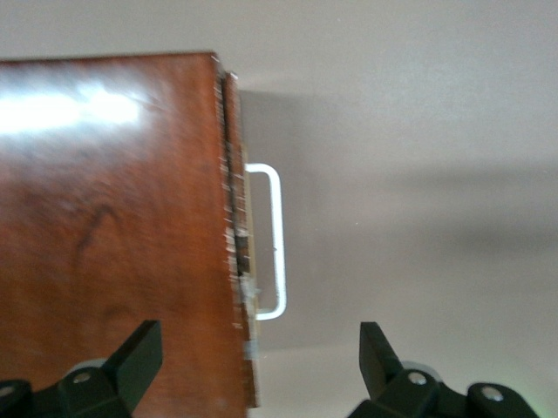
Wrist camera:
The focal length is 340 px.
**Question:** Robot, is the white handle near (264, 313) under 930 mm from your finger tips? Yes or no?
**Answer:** Yes

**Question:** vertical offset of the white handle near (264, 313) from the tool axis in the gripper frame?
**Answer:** Down by 128 mm

